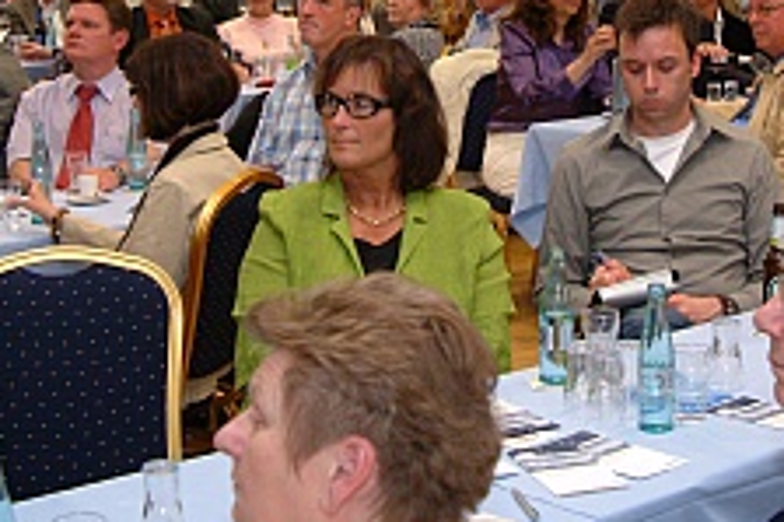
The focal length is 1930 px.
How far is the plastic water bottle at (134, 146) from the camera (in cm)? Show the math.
Opposite edges: (132, 102), (132, 190)
Real span: about 27.0 cm
Span in pixels = 190 - 102 = 88 px
Depth = focal length * real span / span in pixels = 1930 * 27.0 / 88 = 592.2 cm
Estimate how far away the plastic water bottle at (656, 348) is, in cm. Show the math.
Opposite edges: (657, 281), (657, 433)
Real span: about 25.7 cm
Span in pixels = 433 - 281 = 152 px
Depth = focal length * real span / span in pixels = 1930 * 25.7 / 152 = 326.3 cm
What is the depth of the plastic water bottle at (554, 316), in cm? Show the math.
Opposite edges: (556, 246), (556, 386)
Real span: about 25.7 cm
Span in pixels = 386 - 246 = 140 px
Depth = focal length * real span / span in pixels = 1930 * 25.7 / 140 = 354.3 cm
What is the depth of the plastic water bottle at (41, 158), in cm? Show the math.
Opposite edges: (36, 118), (44, 186)
Real span: about 20.5 cm
Span in pixels = sqrt((44 - 36)^2 + (186 - 118)^2) = 68 px
Depth = focal length * real span / span in pixels = 1930 * 20.5 / 68 = 581.8 cm
